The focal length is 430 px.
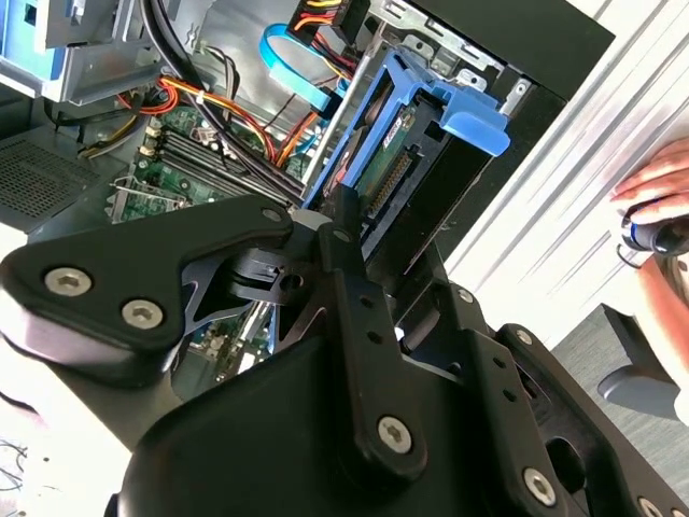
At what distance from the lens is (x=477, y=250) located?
0.47m

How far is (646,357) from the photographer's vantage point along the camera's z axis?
0.75 m

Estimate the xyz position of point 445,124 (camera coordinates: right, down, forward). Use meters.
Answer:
(0.028, -0.036, 0.116)

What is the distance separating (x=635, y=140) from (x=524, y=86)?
0.25 metres

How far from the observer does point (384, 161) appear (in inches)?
5.44

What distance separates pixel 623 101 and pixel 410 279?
1.216 ft

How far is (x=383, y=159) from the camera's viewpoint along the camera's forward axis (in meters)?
0.14

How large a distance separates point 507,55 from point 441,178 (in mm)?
127

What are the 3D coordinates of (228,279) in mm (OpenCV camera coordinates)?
(-28, 6, 106)

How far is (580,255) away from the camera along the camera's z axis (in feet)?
1.52

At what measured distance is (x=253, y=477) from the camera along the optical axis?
0.06 metres

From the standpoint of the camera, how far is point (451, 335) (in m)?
0.11

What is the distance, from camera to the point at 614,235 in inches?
17.50

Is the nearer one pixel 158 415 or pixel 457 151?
pixel 158 415

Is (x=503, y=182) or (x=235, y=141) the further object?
(x=235, y=141)

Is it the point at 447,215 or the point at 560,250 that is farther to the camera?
the point at 560,250

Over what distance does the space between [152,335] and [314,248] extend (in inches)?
2.19
